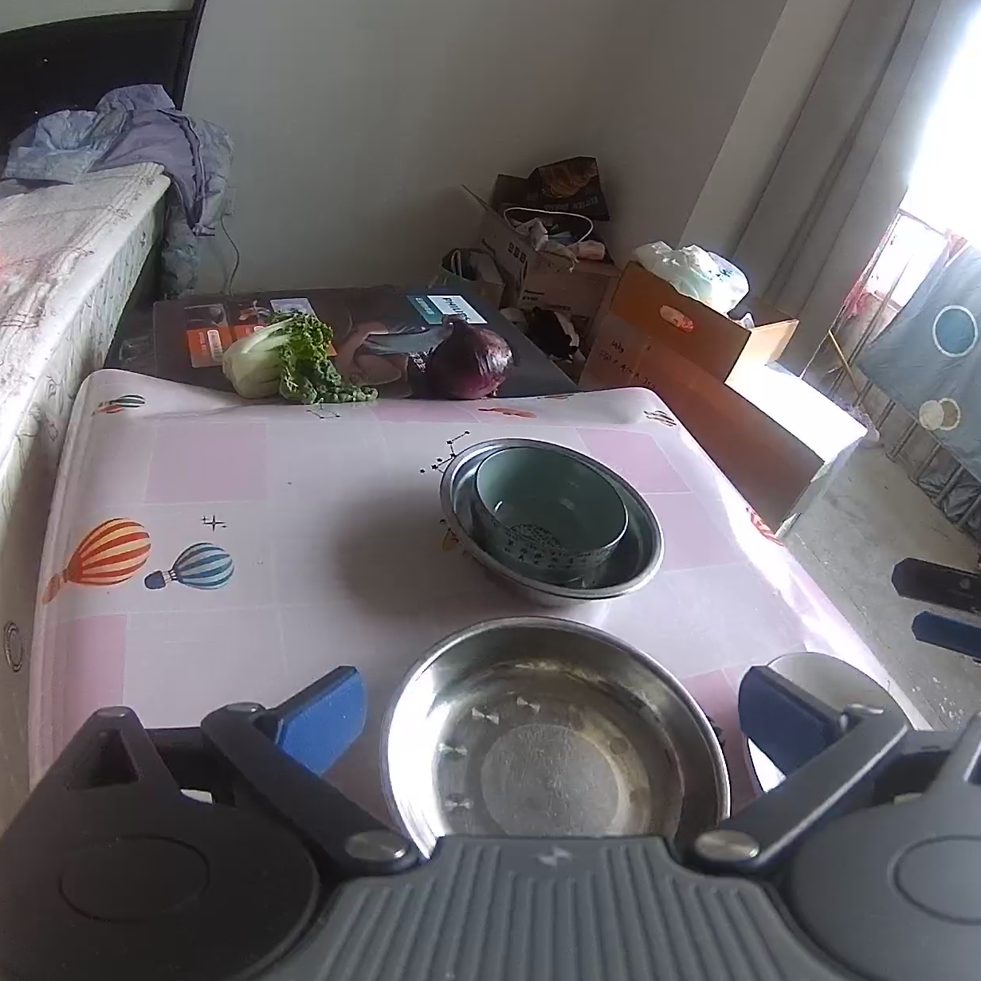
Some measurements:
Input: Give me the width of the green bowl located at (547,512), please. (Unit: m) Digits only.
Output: 0.108
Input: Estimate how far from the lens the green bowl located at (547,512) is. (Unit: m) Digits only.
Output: 0.459
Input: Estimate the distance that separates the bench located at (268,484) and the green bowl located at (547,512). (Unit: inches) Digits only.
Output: 8.5
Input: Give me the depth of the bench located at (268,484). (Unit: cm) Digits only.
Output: 41.4
